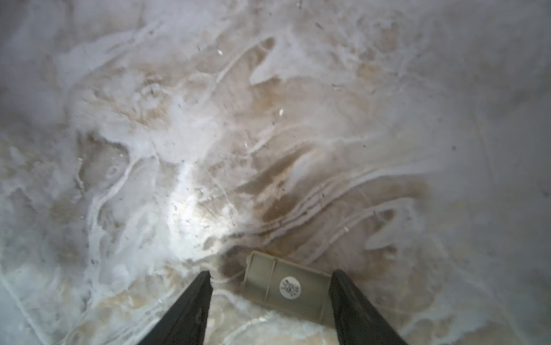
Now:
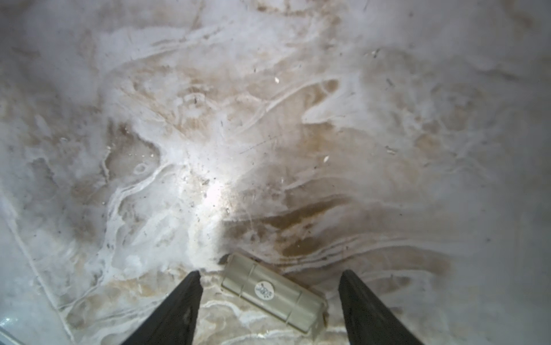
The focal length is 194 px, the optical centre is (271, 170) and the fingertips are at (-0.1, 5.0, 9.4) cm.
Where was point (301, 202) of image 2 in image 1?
[268, 161]
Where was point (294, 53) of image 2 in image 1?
[230, 25]
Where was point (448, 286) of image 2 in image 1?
[432, 207]
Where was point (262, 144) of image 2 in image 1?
[220, 114]
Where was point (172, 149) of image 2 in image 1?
[138, 143]
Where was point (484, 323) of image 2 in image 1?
[479, 236]
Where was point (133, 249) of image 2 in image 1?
[117, 258]
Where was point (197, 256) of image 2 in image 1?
[181, 247]
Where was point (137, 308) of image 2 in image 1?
[131, 324]
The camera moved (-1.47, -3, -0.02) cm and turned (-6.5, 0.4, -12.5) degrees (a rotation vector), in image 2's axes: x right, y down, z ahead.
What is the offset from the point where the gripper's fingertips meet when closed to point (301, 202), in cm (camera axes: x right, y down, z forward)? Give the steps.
Same point in image 1: (268, 161)
Lens distortion: small
With the camera's turn undone = (268, 161) rotated by (6.5, -0.4, 12.5) degrees = (271, 138)
Parallax in y = 138 − 202 = -64 px
Pixels from centre = 138 − 170 = -32 px
Depth = (focal length × move down − pixels from centre × move ahead) / parallax = (194 × (-3) − (-32) × (-0.02)) / (-64) = (-582 − 0.64) / (-64) = -582.64 / (-64) = 9.1 cm
Right of the camera = (x − centre x) × depth / focal length = (301 − 271) × 9.1 / 194 = 1.4 cm
Down from the camera = (y − centre y) × depth / focal length = (202 − 170) × 9.1 / 194 = 1.5 cm
Offset = (right, down, depth) − fingertips = (1.4, 1.5, 9.1) − (-0.1, 5.0, 9.4) = (1.5, -3.5, -0.3) cm
Is that point where the fingertips would close? no
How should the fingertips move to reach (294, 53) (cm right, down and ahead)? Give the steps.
Same point in image 1: (230, 25)
Lens distortion: small
With the camera's turn undone = (230, 25) rotated by (6.5, -0.4, 12.5) degrees = (263, -19)
Parallax in y = -19 − 53 = -72 px
Pixels from centre = -19 − 170 = -189 px
Depth = (focal length × move down − pixels from centre × move ahead) / parallax = (194 × (-3) − (-189) × (-0.02)) / (-72) = (-582 − 3.78) / (-72) = -585.78 / (-72) = 8.1 cm
Right of the camera ≈ 1.0 cm
Down from the camera ≈ -4.6 cm
Offset = (right, down, depth) − fingertips = (1.0, -4.6, 8.1) − (-0.1, 5.0, 9.4) = (1.1, -9.6, -1.3) cm
Is that point where the fingertips would close? no
